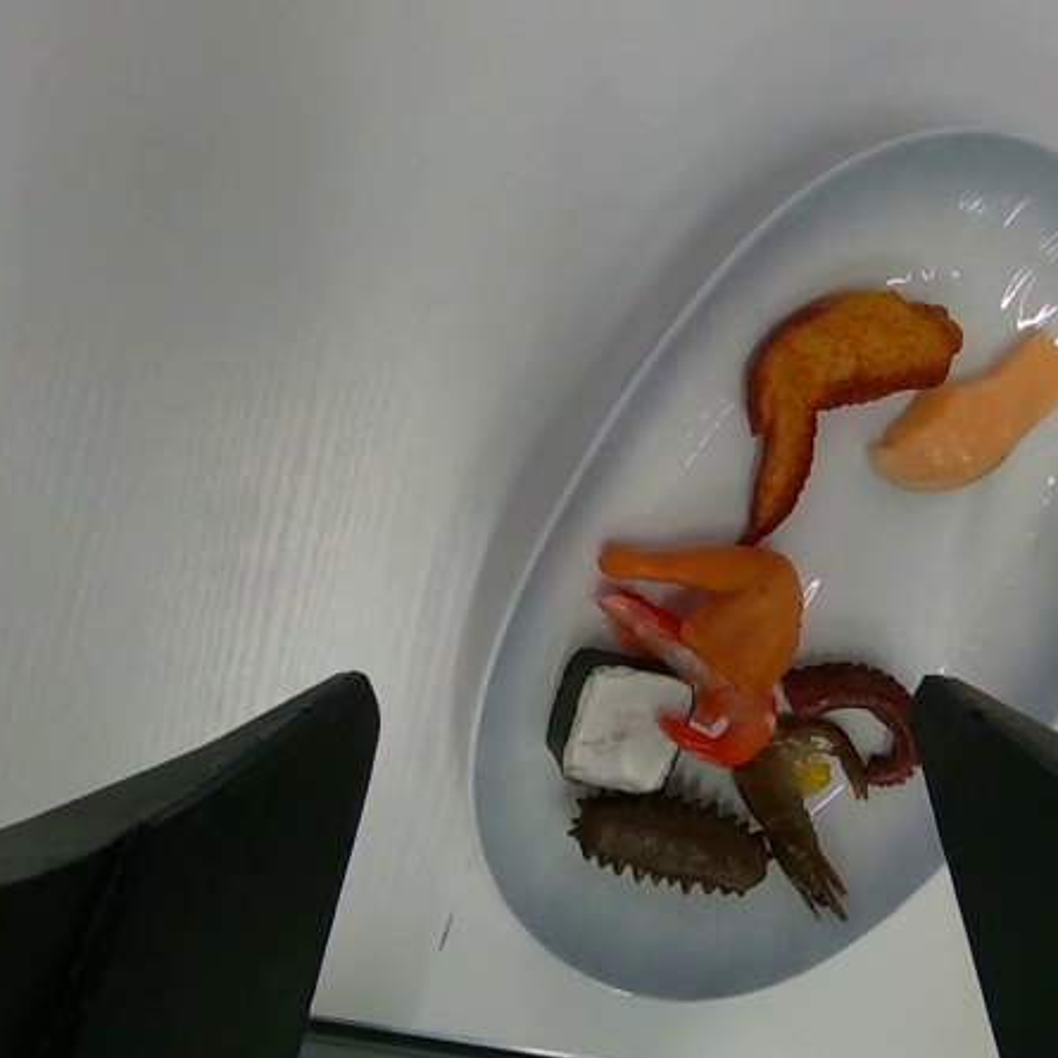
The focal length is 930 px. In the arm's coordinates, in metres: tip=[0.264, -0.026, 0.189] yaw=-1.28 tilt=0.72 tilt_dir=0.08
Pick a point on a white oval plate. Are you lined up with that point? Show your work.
White oval plate: pixel (994, 583)
Spot straight below the gripper: (566, 560)
Gap right in the picture ≈ 0.160 m
Gap up in the picture ≈ -0.013 m
Picture right, in the arm's axes = (cos(yaw), sin(yaw)) = (cos(-1.28), sin(-1.28)) = (0.287, -0.958)
Picture up, in the arm's axes = (-sin(yaw), cos(yaw)) = (0.958, 0.287)
Move = gap right * picture right + gap up * picture up = 0.160 * (0.287, -0.958) + (-0.013) * (0.958, 0.287) = (0.033, -0.157) m
Target = tip + move = (0.264, -0.026) + (0.033, -0.157) = (0.297, -0.183) m
Length of the move = sqrt(0.033^2 + (-0.157)^2) = 0.160 m
Lined up (within 0.02 m)? 0.160 >= 0.02, so no
